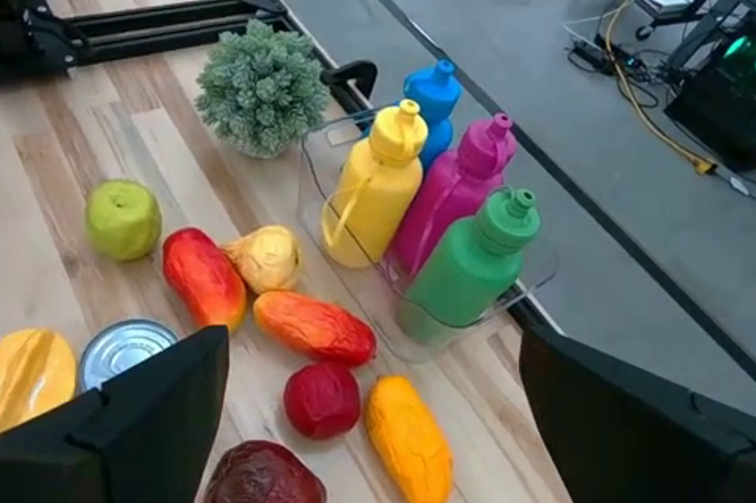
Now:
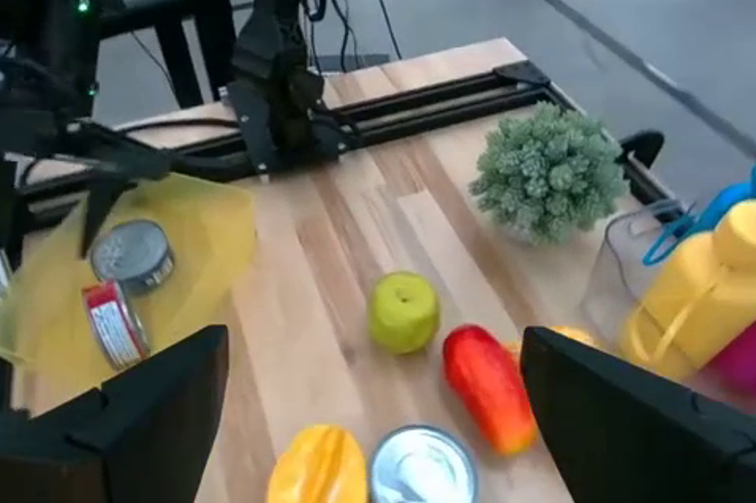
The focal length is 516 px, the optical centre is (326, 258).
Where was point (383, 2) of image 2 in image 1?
out of view
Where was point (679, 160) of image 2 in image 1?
hidden
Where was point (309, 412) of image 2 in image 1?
[23, 323]
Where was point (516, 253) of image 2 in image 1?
[242, 166]
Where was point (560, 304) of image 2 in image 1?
[280, 210]
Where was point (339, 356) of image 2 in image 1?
[60, 268]
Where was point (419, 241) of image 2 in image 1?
[151, 156]
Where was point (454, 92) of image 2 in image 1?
[196, 14]
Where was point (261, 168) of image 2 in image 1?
out of view
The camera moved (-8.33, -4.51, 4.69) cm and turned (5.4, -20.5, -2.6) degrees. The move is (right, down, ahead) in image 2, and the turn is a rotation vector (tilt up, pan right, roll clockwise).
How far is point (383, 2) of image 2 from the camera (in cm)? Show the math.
Same point in image 1: out of view, so can't triangulate
Depth ≈ 272.5 cm
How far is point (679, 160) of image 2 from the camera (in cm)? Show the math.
Same point in image 1: hidden, so can't triangulate
Depth ≈ 187.3 cm
